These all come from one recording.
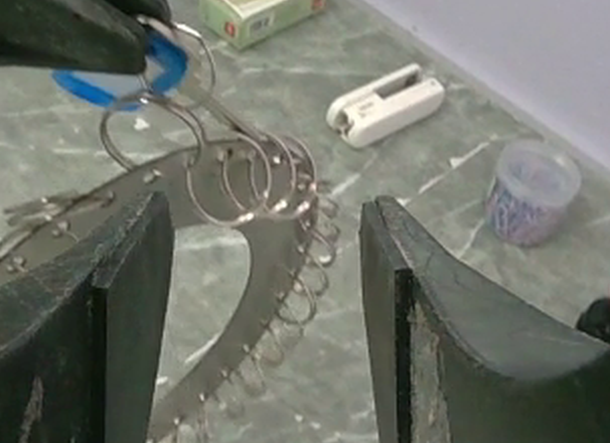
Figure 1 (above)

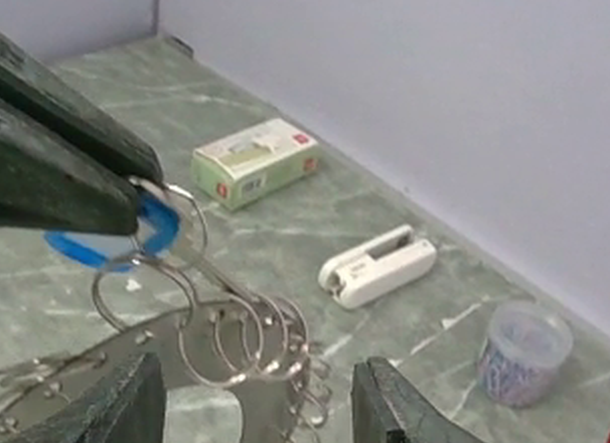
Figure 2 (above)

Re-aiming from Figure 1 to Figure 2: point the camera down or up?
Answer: Up.
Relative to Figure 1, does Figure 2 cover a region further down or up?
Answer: Up.
